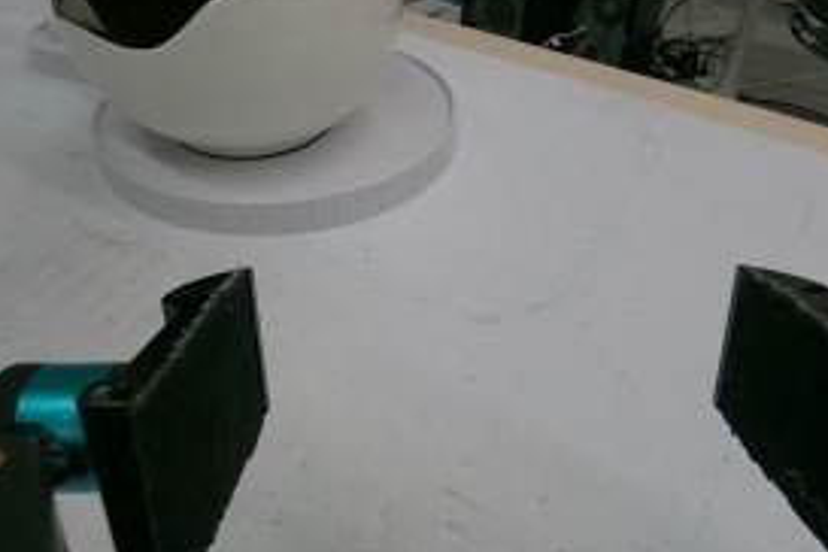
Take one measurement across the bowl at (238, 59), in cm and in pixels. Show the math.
Real size ~ 11.1 cm
Edges: (80, 69), (377, 69)
Size in pixels = 377 - 80 = 297 px
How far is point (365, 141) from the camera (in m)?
0.295
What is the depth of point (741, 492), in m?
0.190
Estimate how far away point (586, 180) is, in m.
0.303
